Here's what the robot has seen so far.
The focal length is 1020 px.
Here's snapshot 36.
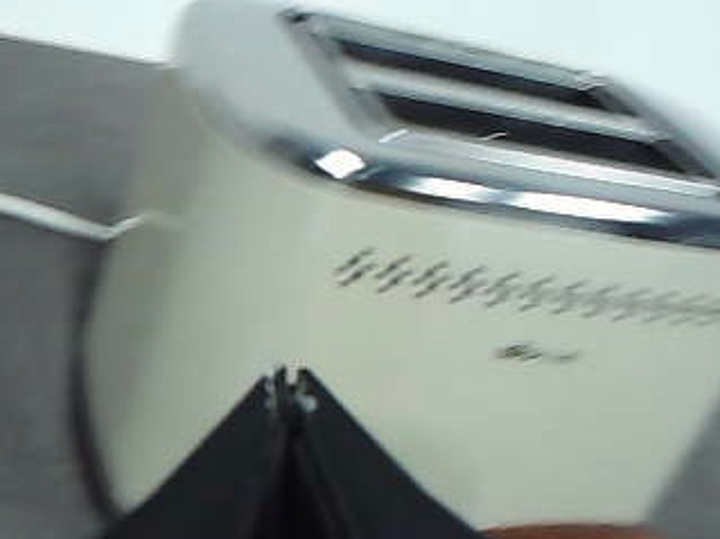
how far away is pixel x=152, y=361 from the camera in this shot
14.0 in
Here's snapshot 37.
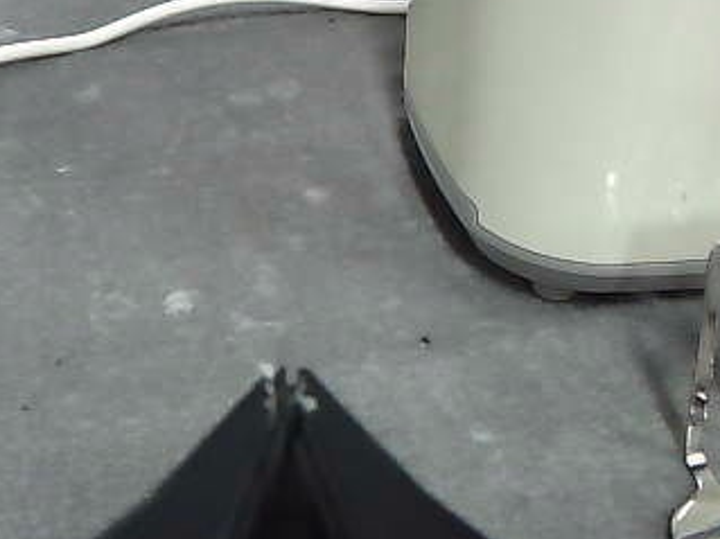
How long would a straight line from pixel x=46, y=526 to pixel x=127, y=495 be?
0.8 in
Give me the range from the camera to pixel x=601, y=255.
11.9 in
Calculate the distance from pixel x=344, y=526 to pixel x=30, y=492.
7.6 in
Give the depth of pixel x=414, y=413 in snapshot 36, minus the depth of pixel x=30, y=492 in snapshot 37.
3.5 in
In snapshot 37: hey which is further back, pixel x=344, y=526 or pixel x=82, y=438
pixel x=82, y=438
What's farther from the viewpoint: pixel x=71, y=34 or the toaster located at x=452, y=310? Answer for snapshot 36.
pixel x=71, y=34
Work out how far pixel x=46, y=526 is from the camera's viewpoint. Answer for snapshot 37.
10.1 in
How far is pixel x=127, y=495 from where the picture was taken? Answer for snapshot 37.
10.4 in
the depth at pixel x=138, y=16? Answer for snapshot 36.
31.4 in
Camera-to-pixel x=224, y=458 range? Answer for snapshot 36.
4.2 in
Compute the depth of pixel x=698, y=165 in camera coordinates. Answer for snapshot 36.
16.2 in
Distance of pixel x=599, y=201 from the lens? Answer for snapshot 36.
13.0 in
